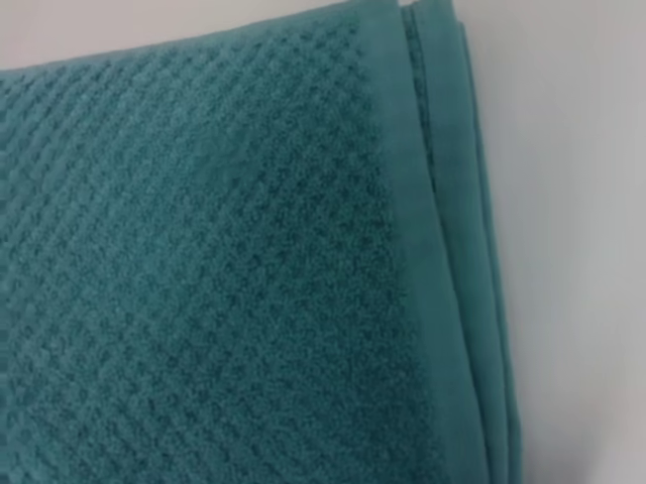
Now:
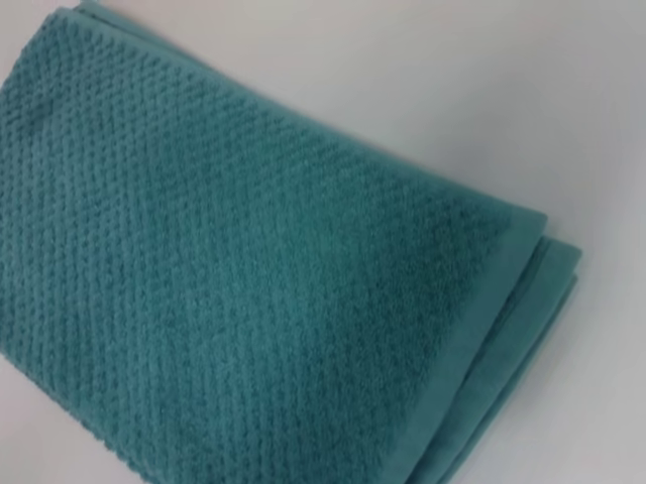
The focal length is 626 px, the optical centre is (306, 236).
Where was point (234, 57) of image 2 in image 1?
out of view
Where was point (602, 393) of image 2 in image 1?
out of view
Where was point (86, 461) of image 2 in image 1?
out of view
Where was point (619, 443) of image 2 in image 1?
out of view
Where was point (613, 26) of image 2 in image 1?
out of view
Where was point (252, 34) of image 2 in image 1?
out of view
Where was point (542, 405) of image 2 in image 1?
out of view
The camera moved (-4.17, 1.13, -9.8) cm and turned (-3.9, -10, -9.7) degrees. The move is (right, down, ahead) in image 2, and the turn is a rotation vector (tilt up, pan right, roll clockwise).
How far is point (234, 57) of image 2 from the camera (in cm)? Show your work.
In image 1: out of view, so can't triangulate
Estimated depth ≈ 28.9 cm
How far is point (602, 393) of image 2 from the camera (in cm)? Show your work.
In image 1: out of view, so can't triangulate
Estimated depth ≈ 25.8 cm
